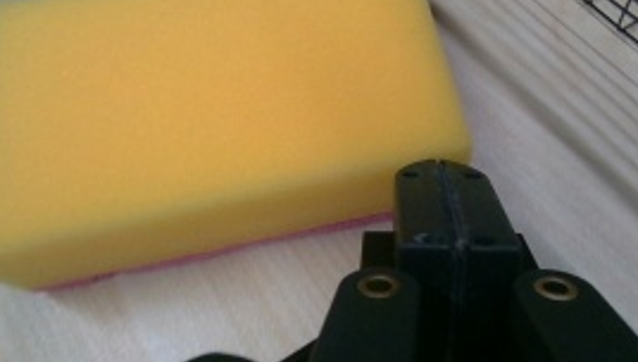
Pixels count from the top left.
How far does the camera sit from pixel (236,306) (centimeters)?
12.8
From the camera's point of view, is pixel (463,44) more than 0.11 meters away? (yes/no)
Yes.
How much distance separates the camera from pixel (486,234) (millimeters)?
74
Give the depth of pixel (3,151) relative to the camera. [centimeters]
12.2
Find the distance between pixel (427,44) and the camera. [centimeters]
11.4
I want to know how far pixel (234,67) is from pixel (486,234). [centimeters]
7.2
